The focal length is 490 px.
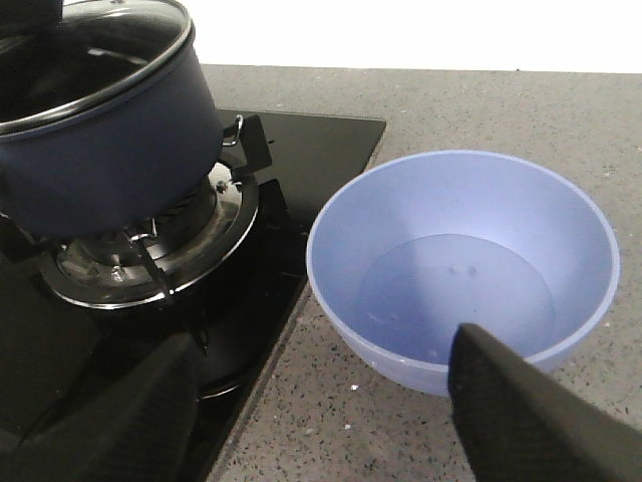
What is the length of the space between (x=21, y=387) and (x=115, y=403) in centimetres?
28.1

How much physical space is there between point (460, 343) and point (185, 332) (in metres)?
0.244

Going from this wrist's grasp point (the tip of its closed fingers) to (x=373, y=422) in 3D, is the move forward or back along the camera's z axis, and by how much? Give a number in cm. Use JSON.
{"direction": "back", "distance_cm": 4.2}

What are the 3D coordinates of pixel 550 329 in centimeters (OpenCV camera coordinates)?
(11.6, 5.1, 25.4)

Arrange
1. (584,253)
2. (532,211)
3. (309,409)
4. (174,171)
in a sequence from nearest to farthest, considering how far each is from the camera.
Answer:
(309,409) < (584,253) < (532,211) < (174,171)

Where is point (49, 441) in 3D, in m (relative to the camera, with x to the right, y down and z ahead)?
(-0.043, 0.033, 0.077)

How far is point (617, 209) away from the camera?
0.337 meters

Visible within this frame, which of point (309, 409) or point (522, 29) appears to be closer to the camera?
point (309, 409)

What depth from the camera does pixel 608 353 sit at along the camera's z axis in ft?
0.873

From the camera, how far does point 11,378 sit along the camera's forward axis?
317 mm

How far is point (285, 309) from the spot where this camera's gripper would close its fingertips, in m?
0.207

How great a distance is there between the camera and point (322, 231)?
0.892 feet

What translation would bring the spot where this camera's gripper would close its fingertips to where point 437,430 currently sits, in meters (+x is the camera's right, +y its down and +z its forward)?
(0.057, 0.069, 0.133)

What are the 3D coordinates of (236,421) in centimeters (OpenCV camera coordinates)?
(-4.9, 10.5, 27.3)

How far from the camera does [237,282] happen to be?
13.54 inches

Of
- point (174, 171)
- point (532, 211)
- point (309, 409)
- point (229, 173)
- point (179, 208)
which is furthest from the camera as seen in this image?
point (229, 173)

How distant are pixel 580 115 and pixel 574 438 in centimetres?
40.4

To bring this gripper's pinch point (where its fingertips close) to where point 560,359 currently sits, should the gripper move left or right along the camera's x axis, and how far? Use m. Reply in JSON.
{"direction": "right", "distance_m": 0.097}

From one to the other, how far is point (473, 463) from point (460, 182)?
22.1cm

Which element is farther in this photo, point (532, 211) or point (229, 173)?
point (229, 173)

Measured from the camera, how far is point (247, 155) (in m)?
0.392

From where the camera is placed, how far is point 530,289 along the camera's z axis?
0.914 ft

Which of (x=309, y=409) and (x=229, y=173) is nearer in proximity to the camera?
(x=309, y=409)

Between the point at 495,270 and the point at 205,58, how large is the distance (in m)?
0.488

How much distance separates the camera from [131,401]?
0.087 metres

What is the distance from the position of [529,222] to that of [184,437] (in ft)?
0.775

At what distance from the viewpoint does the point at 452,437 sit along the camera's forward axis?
248 mm
